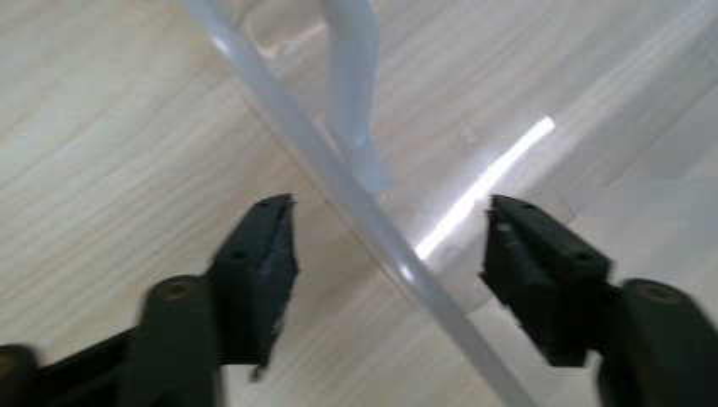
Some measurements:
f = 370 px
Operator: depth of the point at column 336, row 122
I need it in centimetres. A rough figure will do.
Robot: ~17 cm
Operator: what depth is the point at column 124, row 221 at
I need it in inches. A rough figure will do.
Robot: ~6 in
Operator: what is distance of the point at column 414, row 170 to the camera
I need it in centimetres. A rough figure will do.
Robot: ~17 cm
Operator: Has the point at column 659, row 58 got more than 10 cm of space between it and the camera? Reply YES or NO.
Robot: YES
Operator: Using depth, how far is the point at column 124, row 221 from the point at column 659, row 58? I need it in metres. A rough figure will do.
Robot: ~0.28 m
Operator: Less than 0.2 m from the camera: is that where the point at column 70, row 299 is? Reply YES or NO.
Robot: YES
